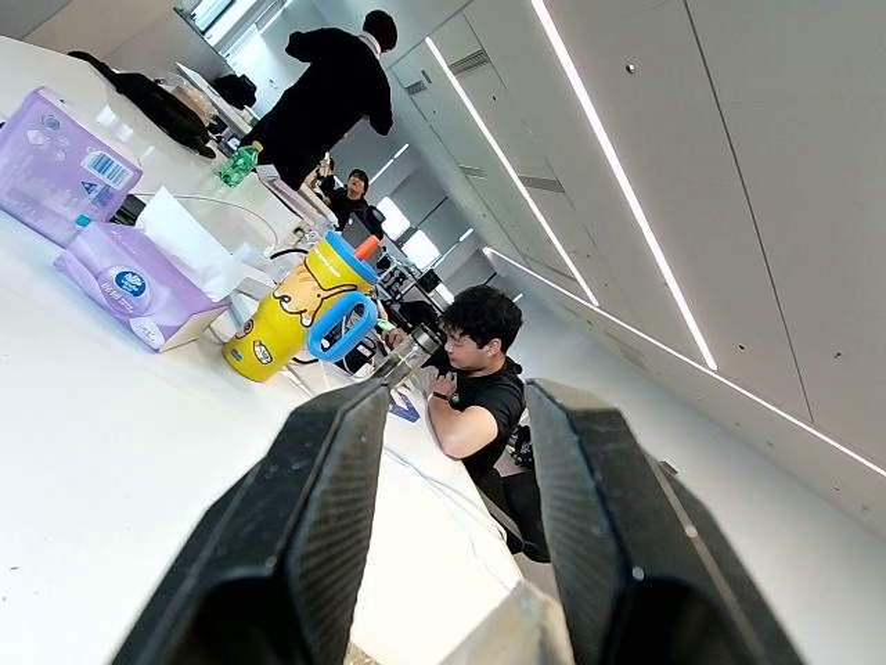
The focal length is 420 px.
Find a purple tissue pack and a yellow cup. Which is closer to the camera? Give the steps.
Purple tissue pack: at (62, 176), depth ≈ 38.2 cm
Yellow cup: at (321, 291), depth ≈ 49.7 cm
Depths: 38.2 < 49.7
Closer: purple tissue pack
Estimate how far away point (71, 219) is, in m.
0.40
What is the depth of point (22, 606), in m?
0.19
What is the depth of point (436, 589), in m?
0.50
